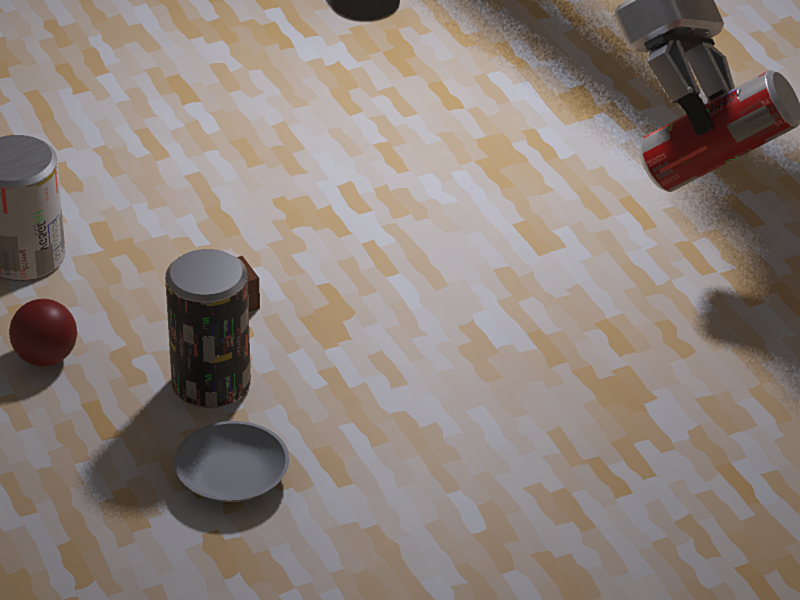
[request] Please estimate how far the spot at pixel x=673, y=203 lies from the ball located at x=43, y=332. A rough figure will do.
[reply] About 2 feet, straight-line.
[request] Please estimate how far the bowl located at x=231, y=461 lies from the spot at pixel x=31, y=158. A rough figure will do.
[reply] About 1 foot, straight-line.
[request] Please estimate how far the spot at pixel x=179, y=217 lies from the spot at pixel x=279, y=444. A rough figure will do.
[reply] About 1 foot, straight-line.
[request] I want to know how far the ball located at x=43, y=332 is from the camera. A rough figure will do.
[reply] 7 feet or so.
